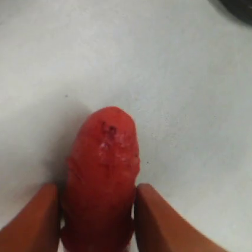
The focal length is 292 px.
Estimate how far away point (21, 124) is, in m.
0.111
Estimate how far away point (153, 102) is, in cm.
12.6
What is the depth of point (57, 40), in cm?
11.0
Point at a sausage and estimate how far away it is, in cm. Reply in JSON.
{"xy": [102, 149], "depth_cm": 9.6}
